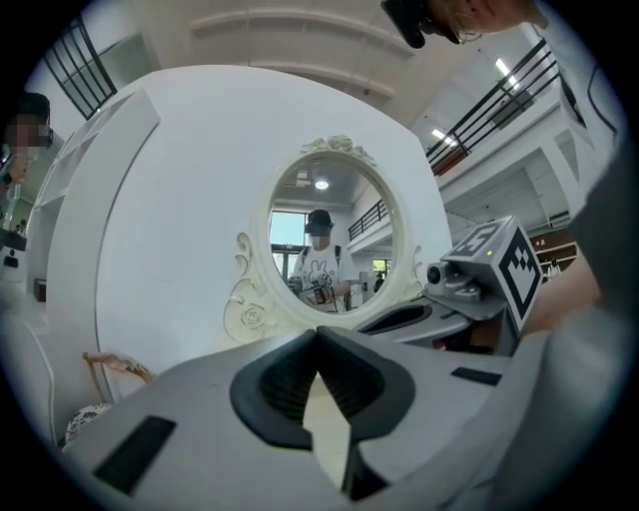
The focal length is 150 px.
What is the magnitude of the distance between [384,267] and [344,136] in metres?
0.537

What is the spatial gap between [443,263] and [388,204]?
500mm

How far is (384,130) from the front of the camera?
0.704 m

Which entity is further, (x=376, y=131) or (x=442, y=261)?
(x=376, y=131)

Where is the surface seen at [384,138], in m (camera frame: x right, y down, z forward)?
(0.376, -0.638, 0.675)

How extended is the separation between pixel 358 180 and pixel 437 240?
1.523ft

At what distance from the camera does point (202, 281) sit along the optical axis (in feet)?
1.252

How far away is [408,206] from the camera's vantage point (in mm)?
583

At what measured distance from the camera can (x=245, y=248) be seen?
15.69 inches

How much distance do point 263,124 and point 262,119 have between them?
4.6cm

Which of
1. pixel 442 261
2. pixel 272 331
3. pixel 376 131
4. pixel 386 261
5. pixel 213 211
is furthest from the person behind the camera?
pixel 376 131

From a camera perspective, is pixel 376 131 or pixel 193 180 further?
pixel 376 131

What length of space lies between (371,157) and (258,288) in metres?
0.633

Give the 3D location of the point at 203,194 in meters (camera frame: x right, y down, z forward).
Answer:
(-0.393, -0.203, 0.427)

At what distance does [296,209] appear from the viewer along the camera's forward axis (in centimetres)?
49.3

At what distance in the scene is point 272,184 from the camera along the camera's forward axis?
1.458ft

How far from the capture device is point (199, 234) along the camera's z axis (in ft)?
1.324

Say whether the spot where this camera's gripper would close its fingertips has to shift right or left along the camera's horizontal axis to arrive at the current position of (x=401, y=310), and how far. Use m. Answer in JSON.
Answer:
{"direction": "right", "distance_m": 0.076}

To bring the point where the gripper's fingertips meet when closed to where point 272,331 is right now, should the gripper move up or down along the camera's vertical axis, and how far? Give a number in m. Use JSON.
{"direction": "down", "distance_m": 0.157}

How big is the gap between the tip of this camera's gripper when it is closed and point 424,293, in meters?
0.111

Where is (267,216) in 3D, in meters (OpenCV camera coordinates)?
(-0.147, -0.108, 0.422)

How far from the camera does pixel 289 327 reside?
0.375 m

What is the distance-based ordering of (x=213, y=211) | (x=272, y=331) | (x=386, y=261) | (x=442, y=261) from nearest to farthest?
(x=442, y=261) < (x=272, y=331) < (x=213, y=211) < (x=386, y=261)

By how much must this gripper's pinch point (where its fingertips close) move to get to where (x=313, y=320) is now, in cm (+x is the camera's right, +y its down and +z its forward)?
(-1.9, 12.7, 26.8)

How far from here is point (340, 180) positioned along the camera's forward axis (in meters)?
0.562

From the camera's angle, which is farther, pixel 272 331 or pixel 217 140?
pixel 217 140

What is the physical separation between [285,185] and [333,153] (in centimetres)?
23.3
